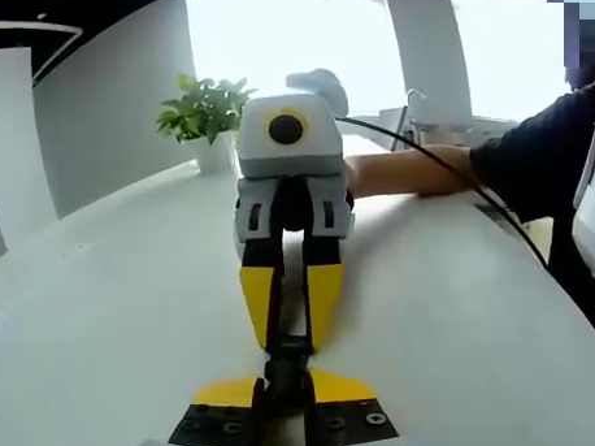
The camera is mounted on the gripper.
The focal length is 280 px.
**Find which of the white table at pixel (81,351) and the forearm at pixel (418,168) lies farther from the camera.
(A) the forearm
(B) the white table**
A

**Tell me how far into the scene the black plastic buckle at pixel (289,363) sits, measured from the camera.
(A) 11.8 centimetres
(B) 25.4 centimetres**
A

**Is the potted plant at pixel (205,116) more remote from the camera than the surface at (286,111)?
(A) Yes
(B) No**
A

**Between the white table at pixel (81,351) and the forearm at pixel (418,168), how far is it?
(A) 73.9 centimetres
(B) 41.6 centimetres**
B

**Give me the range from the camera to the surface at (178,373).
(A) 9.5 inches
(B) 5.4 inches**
B

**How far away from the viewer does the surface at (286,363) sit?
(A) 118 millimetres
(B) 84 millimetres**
A

